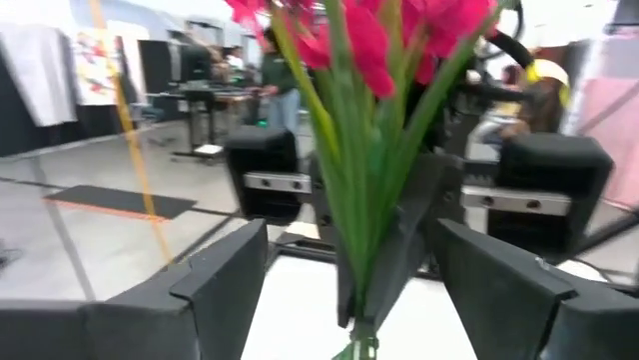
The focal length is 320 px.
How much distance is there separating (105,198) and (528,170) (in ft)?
12.533

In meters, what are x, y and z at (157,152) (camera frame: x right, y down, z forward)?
(-2.495, -0.465, 4.872)

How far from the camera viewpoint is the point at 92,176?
3802mm

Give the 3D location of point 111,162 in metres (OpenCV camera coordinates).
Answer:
(-2.848, -0.280, 4.334)

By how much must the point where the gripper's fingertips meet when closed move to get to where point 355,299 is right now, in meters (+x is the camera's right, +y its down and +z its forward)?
(0.003, 0.025, 0.012)

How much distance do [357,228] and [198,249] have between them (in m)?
2.507

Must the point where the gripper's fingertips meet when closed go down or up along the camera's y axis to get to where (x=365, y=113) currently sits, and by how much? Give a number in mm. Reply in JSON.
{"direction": "up", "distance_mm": 43}

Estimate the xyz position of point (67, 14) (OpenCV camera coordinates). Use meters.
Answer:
(-3.692, -2.442, 4.638)

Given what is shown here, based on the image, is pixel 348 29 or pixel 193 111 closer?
pixel 348 29

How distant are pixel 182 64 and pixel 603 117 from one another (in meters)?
4.919

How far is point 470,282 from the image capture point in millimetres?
86

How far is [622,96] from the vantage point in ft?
10.836

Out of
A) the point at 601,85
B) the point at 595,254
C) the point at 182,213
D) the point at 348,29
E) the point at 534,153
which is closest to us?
the point at 348,29

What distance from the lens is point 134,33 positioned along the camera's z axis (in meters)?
5.125

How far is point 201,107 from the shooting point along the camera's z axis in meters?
4.536

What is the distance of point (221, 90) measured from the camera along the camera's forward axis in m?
4.335

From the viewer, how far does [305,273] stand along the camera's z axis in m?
0.701

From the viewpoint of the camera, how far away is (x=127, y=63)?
519.7 centimetres

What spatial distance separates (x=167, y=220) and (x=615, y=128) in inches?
179.03

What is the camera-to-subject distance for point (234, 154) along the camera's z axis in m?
0.191

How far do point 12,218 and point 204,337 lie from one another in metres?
3.837

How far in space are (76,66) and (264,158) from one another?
6.187 metres

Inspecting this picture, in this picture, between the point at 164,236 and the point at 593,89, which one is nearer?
the point at 164,236

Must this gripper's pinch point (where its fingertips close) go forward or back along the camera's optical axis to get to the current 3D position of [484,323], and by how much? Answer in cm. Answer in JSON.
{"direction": "back", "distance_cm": 2.9}

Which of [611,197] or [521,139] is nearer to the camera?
[521,139]

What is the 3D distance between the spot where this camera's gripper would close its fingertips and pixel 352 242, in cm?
1.3

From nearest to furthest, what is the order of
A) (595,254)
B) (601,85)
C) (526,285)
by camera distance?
(526,285)
(595,254)
(601,85)
